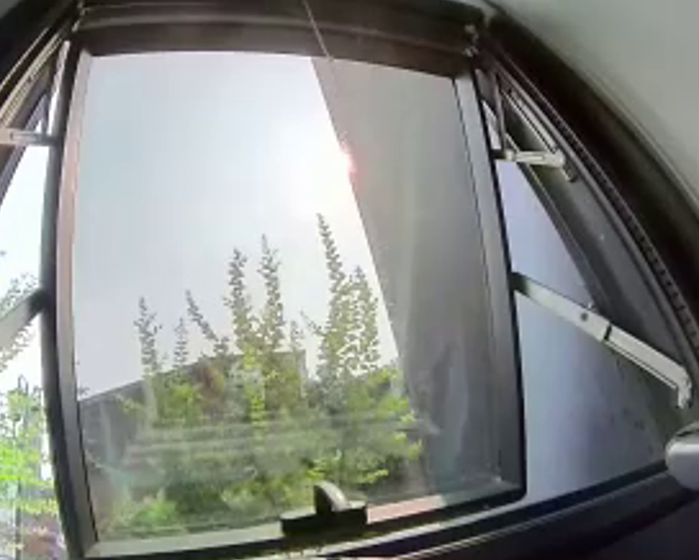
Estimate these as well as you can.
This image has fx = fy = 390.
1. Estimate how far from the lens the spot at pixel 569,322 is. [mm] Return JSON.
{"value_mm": 515}
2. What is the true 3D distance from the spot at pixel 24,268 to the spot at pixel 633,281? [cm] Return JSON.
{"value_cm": 72.7}
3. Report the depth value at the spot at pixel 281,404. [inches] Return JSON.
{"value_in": 20.2}
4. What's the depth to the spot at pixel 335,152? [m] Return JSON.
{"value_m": 0.628}
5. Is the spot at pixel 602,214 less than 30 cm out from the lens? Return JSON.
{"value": false}
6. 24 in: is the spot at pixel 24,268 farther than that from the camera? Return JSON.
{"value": false}
